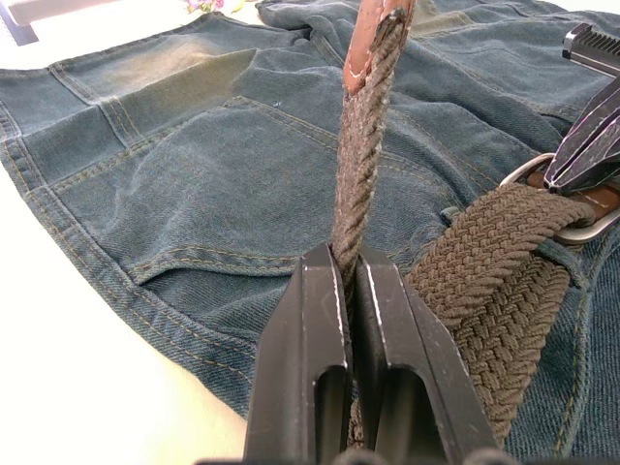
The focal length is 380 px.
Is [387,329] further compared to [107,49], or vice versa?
[107,49]

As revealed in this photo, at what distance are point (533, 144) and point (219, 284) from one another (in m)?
0.178

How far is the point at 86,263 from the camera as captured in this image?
0.175 m

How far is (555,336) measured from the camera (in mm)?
121

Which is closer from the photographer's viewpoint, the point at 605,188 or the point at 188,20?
the point at 605,188

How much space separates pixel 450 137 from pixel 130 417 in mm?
196

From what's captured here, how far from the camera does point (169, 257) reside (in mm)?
162

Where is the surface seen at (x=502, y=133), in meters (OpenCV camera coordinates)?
(0.105, -0.055, 0.207)

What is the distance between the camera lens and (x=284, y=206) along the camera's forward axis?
18.7 cm

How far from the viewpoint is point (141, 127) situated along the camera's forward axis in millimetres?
254

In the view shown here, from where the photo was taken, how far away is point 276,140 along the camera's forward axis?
0.747 ft

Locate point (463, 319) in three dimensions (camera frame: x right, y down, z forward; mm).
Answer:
(44, 24, 109)

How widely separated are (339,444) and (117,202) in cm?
17.9

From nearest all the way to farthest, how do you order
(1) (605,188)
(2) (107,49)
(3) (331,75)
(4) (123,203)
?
(1) (605,188) → (4) (123,203) → (3) (331,75) → (2) (107,49)

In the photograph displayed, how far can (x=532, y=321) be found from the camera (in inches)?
4.46

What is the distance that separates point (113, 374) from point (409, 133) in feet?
0.581

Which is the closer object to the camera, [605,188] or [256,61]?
[605,188]

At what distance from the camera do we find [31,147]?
24.3 centimetres

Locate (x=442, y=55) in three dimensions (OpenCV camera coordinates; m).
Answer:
(0.104, -0.141, 0.299)

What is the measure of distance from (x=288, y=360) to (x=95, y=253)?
0.150m

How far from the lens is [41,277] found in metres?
0.171

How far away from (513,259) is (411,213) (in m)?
0.058

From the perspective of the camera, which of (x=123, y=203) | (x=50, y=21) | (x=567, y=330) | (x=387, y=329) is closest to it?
(x=387, y=329)
